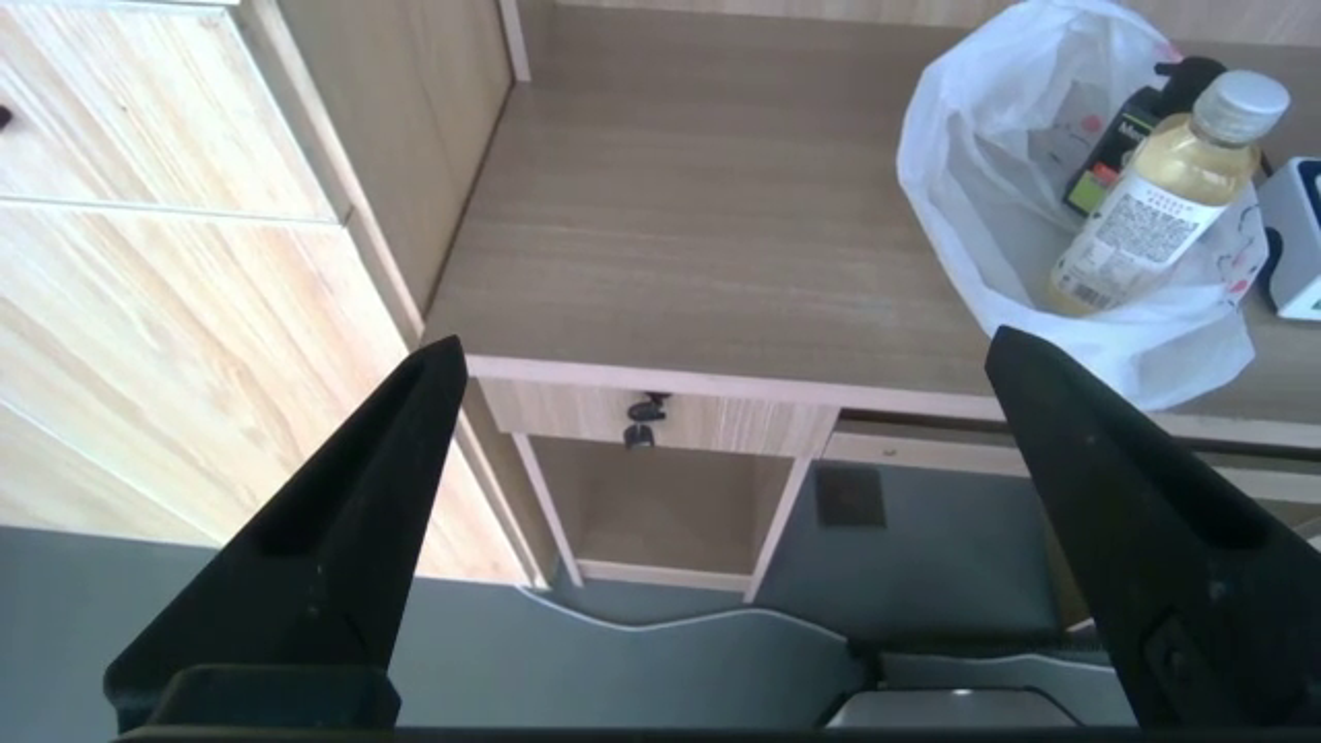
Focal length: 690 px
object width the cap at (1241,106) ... 4 centimeters
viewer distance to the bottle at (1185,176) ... 40 centimeters
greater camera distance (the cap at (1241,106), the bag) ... The bag
